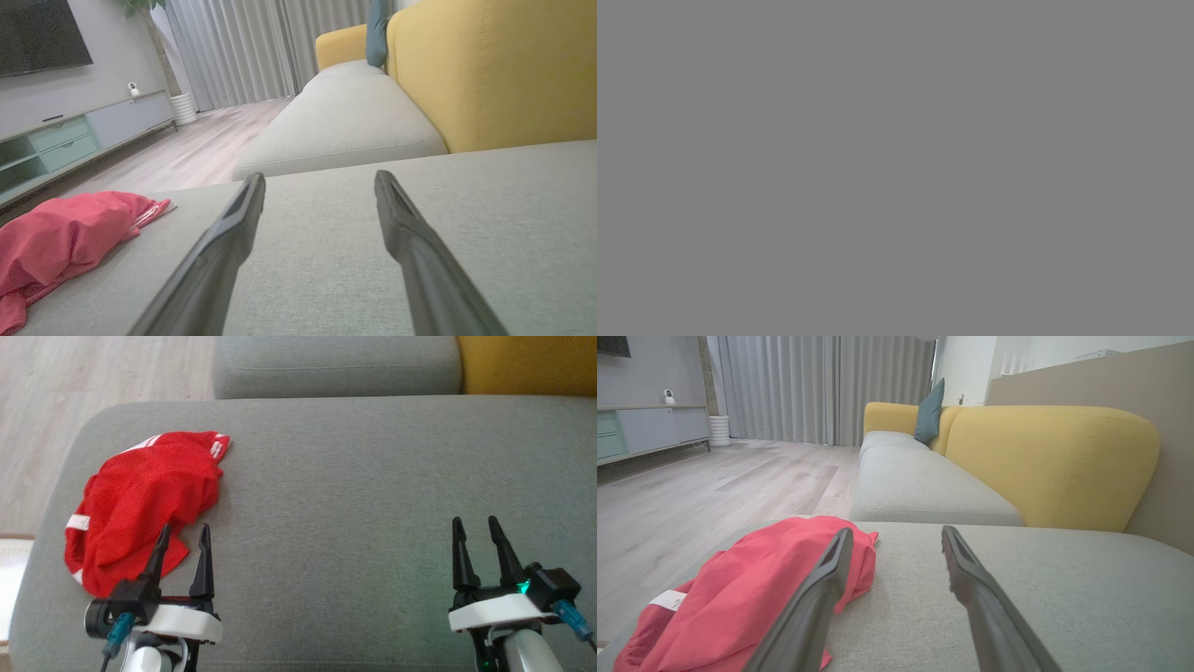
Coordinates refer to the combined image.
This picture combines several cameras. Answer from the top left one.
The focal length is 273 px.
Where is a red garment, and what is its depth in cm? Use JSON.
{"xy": [44, 247], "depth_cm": 30.5}
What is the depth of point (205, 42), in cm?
379.1
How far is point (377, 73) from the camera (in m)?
1.697
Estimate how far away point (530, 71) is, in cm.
47.2
